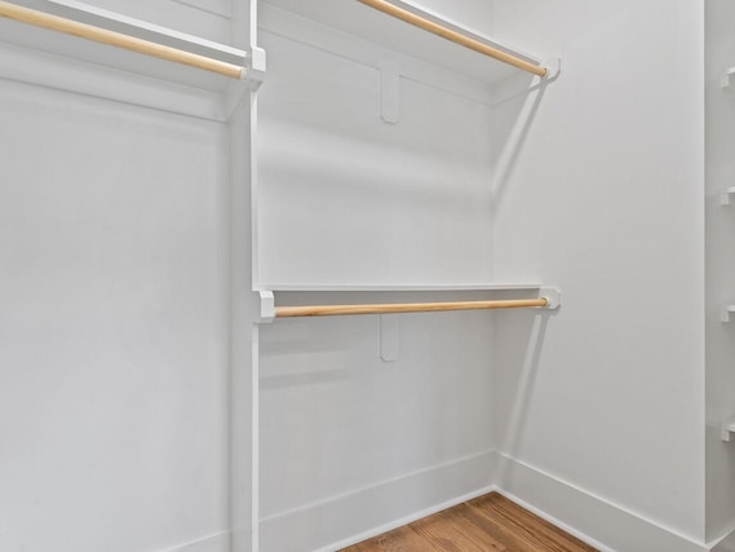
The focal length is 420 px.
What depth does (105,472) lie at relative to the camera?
1136 mm

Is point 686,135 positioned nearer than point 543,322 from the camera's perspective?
Yes

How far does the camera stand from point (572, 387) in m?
1.54

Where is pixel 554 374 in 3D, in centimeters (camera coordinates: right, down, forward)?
(72, 37, 161)

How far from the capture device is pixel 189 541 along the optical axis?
124 cm

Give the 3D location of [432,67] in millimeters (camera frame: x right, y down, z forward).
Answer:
(257, -827, 1676)

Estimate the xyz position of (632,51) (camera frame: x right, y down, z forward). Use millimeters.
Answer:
(866, -735, 1374)

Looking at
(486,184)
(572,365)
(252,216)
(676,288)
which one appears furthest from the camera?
(486,184)

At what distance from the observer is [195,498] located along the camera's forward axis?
1.25 meters

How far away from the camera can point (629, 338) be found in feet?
4.51

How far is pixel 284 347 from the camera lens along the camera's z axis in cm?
136

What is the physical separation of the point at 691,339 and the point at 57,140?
5.96 feet

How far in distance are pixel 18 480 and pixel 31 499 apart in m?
0.06

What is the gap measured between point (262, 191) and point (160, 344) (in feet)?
1.78

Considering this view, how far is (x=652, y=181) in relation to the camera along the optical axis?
4.33ft

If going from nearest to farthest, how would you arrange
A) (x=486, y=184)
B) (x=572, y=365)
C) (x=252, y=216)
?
(x=252, y=216) < (x=572, y=365) < (x=486, y=184)

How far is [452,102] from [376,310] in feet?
3.40

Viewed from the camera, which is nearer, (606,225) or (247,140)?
(247,140)

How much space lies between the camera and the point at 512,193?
178 cm

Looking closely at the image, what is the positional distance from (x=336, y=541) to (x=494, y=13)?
2223 mm

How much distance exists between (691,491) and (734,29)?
1386 mm

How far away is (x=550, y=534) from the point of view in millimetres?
1515

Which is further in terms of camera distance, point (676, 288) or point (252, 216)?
point (676, 288)
